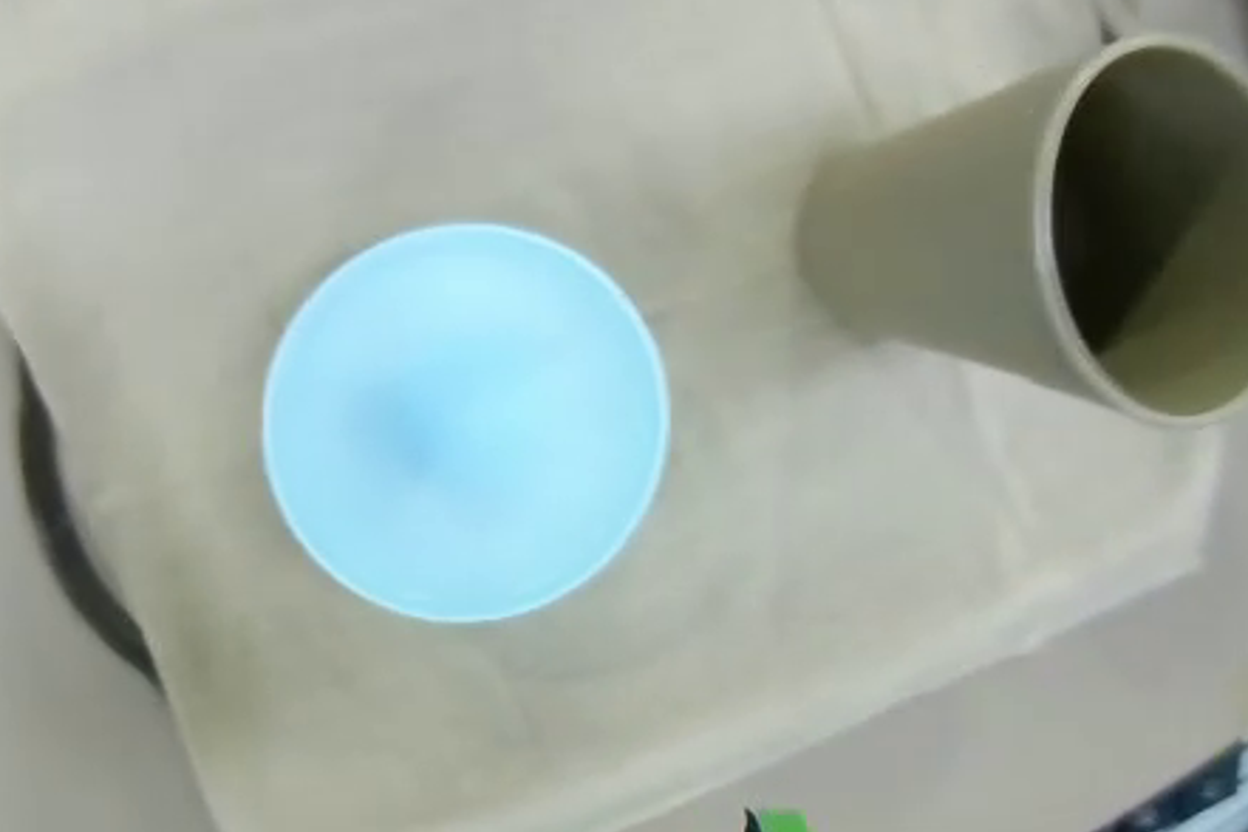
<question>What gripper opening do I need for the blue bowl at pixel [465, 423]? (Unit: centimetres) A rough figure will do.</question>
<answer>12 cm.</answer>
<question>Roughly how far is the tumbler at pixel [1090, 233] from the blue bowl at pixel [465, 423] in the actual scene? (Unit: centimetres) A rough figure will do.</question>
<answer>20 cm.</answer>
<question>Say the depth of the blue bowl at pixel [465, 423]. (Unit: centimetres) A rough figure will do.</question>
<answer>31 cm.</answer>
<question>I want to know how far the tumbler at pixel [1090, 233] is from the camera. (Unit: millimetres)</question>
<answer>267 mm.</answer>
